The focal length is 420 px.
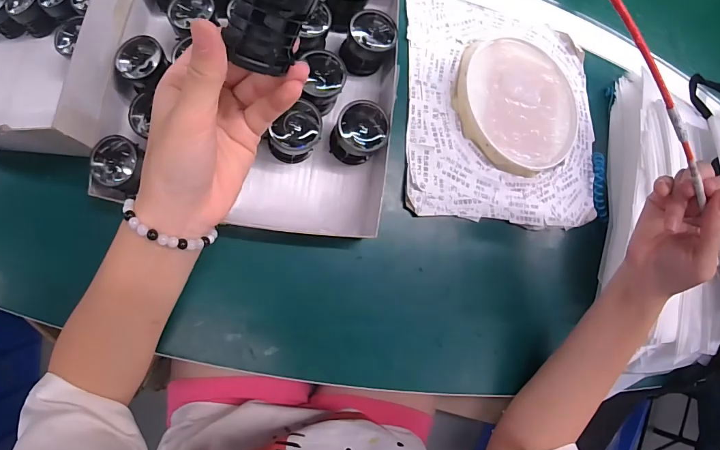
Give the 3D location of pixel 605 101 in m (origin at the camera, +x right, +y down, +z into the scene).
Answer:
(0.266, -0.125, 0.375)

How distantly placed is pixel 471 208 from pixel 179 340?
0.252 m

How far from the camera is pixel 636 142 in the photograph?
32.4 cm

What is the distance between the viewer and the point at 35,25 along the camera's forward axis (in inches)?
9.84

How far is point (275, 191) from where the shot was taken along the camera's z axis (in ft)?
0.984

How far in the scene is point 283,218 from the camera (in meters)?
0.297

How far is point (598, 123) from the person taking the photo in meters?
0.370

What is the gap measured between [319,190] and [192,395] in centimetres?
33.5

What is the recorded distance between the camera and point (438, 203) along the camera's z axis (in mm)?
326

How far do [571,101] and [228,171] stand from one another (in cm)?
31.7

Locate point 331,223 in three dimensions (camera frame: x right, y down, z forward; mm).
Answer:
(-21, -1, 306)

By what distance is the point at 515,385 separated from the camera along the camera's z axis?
342 millimetres

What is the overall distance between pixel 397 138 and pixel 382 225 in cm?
7.0

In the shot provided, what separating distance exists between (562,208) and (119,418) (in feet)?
1.316

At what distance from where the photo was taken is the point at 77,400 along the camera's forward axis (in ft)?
0.706

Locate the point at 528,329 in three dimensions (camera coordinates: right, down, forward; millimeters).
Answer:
(155, 92, 348)

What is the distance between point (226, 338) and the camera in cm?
29.4
